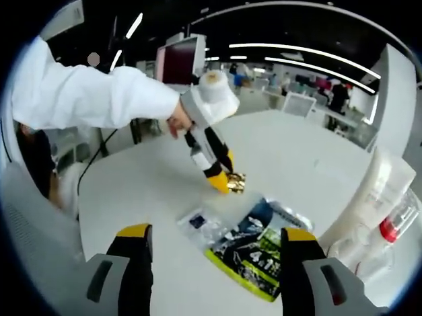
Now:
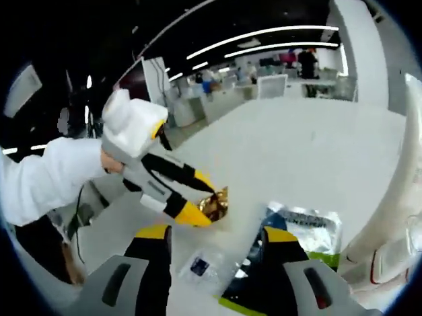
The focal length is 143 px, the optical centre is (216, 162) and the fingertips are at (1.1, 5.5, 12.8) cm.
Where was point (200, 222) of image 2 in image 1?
[221, 187]
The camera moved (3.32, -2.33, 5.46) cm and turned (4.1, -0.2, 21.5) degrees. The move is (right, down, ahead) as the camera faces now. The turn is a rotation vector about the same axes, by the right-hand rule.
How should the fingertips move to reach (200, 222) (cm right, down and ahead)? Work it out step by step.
Same point in image 1: (221, 187)
Lens distortion: too large to triangulate
Estimated depth ≈ 17.4 cm
Right of the camera ≈ -2.1 cm
Down from the camera ≈ 7.8 cm
From the fingertips = (right, down, depth) - fingertips = (-2.1, 7.8, 17.4) - (1.1, 5.5, 12.8) = (-3.2, 2.3, 4.6) cm
If I closed now, would that point be between the fingertips? no
